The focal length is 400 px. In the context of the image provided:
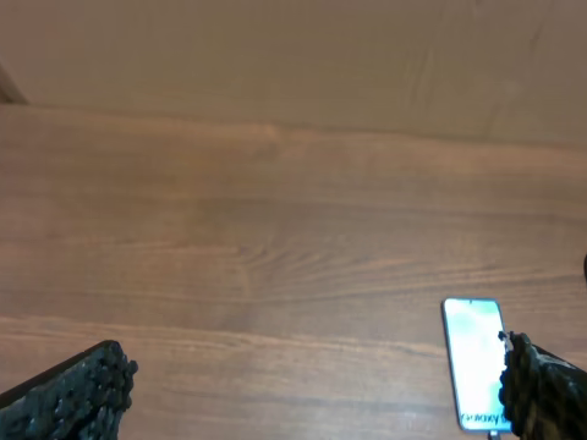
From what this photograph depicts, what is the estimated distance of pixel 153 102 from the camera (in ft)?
2.300

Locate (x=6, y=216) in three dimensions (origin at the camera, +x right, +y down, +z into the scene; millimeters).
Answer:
(-415, -4, 601)

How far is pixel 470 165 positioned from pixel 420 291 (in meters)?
0.263

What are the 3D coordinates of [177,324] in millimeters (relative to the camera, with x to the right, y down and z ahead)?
(-144, 131, 509)

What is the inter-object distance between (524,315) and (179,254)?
0.478 metres

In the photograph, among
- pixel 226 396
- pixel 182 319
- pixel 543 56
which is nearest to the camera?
pixel 226 396

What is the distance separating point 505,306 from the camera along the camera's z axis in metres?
0.519

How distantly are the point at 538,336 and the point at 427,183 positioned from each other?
274 mm

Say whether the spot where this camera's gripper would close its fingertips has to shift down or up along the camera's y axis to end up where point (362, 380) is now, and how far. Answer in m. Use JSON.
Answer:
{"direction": "down", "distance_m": 0.158}

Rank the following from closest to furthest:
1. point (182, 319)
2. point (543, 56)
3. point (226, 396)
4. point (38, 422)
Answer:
point (38, 422) < point (226, 396) < point (182, 319) < point (543, 56)

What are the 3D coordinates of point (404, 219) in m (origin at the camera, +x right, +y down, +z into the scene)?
(0.170, -0.001, 0.598)

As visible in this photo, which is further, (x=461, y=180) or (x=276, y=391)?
(x=461, y=180)

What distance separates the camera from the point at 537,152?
26.61 inches

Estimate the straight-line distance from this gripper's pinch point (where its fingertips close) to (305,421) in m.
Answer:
0.401

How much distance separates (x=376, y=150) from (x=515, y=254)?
0.905 feet

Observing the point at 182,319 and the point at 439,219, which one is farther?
the point at 439,219

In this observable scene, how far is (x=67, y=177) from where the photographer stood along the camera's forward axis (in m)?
0.641

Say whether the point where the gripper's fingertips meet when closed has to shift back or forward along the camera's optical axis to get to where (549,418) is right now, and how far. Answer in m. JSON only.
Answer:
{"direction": "back", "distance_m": 0.018}

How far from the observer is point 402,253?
1.851 feet

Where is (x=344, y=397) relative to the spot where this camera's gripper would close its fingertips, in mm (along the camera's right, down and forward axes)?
(54, 174, 363)

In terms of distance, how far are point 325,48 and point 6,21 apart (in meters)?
0.470

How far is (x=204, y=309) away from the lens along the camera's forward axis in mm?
520

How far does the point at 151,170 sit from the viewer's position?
0.650 meters

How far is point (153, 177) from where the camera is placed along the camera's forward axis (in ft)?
2.105

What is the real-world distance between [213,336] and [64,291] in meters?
0.209

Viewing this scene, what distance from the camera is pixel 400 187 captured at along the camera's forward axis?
2.074 feet

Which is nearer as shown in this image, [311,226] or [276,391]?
[276,391]
